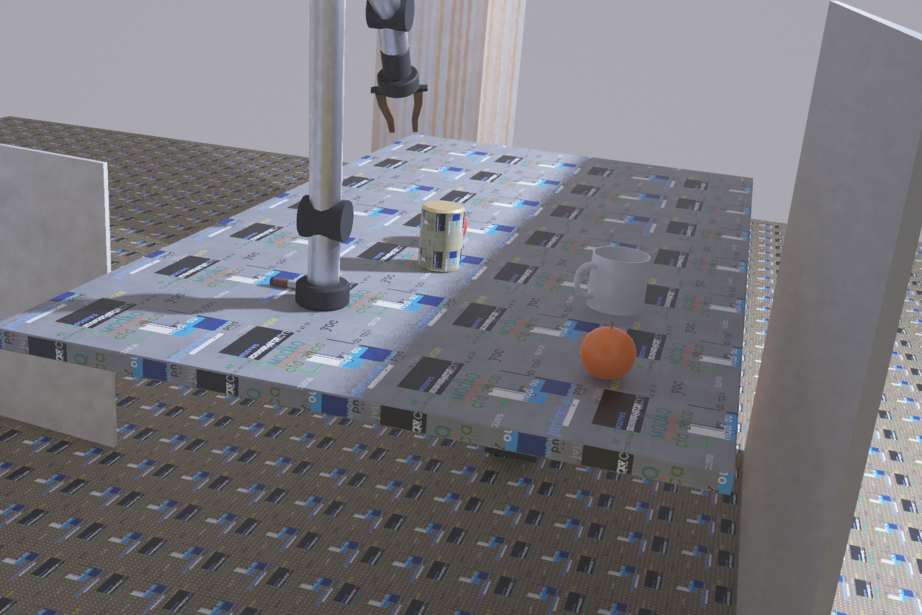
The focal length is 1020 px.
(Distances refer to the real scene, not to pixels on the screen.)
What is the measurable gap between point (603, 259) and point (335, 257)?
417mm

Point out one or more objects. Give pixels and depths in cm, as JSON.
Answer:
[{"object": "battery", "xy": [282, 282], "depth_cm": 160.6}]

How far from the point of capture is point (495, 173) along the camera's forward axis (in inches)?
100.94

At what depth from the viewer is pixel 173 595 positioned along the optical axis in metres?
2.168

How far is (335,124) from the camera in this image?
4.730 feet

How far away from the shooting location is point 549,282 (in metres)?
1.748

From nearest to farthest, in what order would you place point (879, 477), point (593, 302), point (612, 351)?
point (612, 351)
point (593, 302)
point (879, 477)

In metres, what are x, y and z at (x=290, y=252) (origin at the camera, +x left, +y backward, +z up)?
(0.298, -1.795, 0.097)

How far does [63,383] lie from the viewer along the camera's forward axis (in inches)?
108.30

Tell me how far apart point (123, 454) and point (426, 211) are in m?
1.415

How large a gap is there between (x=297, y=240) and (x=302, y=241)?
1.1 cm

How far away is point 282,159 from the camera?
6424 millimetres

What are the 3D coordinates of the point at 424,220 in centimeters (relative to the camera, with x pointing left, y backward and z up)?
(6.1, -173.3, 14.8)

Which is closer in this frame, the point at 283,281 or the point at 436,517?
the point at 283,281

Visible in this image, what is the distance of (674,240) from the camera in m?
2.080

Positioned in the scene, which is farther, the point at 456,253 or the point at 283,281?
the point at 456,253

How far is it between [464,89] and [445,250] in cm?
192.2

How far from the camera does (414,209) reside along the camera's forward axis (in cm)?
215.8
